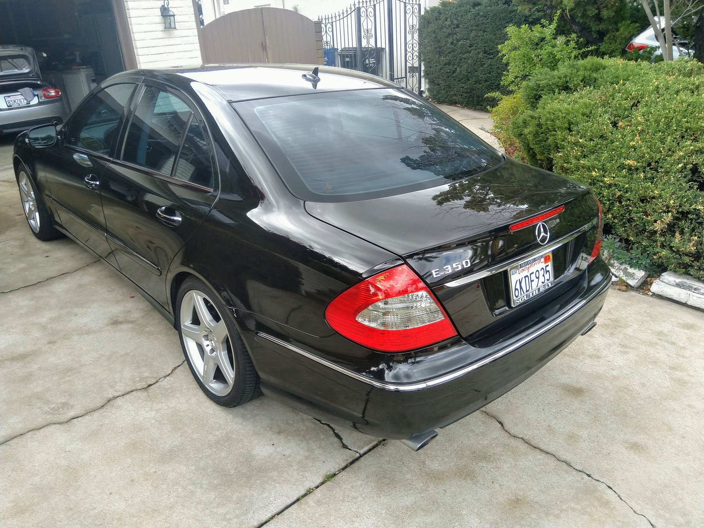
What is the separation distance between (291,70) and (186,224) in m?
1.10

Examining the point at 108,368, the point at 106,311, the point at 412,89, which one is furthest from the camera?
the point at 412,89

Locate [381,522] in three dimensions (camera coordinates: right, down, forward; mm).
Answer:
(117, 1017, 2141)

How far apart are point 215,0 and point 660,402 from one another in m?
20.4

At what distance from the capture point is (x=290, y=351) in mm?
2125

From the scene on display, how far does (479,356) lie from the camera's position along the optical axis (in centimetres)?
200

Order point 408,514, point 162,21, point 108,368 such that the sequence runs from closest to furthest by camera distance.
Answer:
1. point 408,514
2. point 108,368
3. point 162,21

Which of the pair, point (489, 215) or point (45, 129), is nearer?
point (489, 215)

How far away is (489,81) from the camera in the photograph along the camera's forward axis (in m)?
10.3

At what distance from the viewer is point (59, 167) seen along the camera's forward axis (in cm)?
383

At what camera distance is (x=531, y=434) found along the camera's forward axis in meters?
2.60

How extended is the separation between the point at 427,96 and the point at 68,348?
10.4 meters

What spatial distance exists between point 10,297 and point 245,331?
2.58m

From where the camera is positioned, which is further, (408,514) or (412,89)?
(412,89)

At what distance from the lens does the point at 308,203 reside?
216 centimetres

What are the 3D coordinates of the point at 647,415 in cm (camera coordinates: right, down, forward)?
(146, 75, 270)

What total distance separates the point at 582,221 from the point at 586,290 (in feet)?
1.04

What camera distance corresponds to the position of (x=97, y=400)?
9.30 feet

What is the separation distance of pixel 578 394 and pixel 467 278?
1374mm

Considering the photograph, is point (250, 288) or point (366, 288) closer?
point (366, 288)

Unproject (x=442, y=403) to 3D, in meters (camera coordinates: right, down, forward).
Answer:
(0.32, 0.50, 1.94)

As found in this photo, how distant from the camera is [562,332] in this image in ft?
7.68

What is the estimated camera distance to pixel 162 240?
8.93 feet
